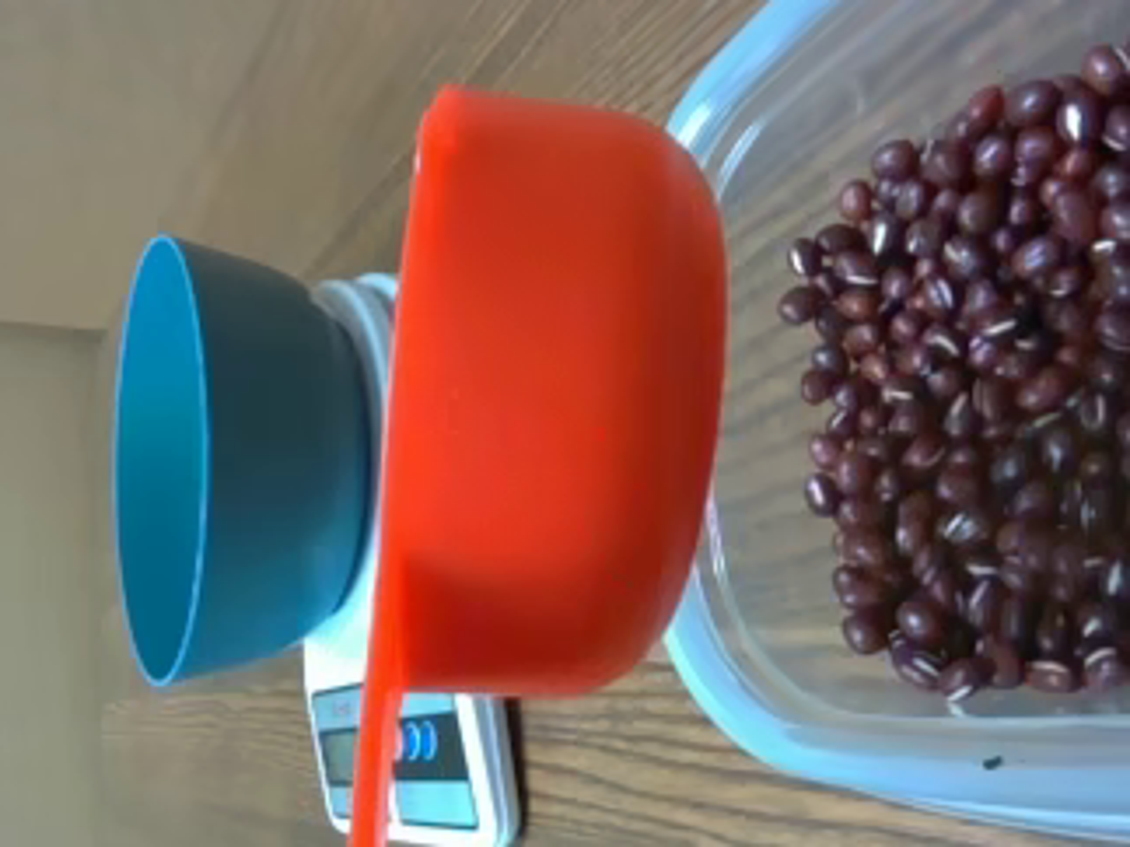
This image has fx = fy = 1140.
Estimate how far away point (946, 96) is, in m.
0.172
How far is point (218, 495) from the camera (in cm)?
35.0
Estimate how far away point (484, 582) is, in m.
0.093
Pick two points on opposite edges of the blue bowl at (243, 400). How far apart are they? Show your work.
Physical span ≈ 13.7 cm
Edge pixels: (234, 663), (253, 264)
Span in the image = √((253 − 234)² + (663 − 264)²) = 399 px
